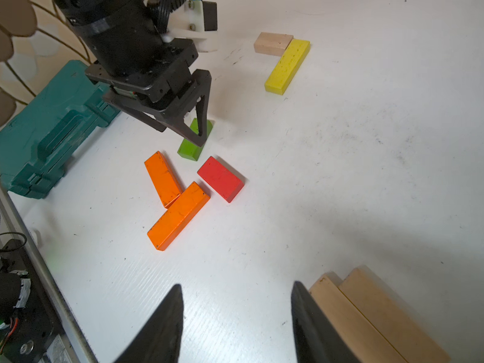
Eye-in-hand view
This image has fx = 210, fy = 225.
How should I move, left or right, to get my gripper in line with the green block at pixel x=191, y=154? Left.
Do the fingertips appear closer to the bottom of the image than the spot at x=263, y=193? Yep.
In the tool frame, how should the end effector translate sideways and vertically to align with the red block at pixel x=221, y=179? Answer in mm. 13 millimetres left, then 29 millimetres down.
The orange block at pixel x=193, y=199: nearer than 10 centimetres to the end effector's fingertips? Nope.
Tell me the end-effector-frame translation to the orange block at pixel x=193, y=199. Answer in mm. 50 millimetres left, then 51 millimetres down, then 163 millimetres forward.
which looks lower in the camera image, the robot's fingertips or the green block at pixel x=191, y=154 The robot's fingertips.
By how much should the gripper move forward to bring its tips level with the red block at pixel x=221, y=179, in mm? Approximately 172 millimetres.
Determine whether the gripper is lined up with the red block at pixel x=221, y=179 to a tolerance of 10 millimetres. Nope.
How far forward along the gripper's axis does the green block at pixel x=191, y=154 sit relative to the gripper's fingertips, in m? Approximately 0.22 metres.
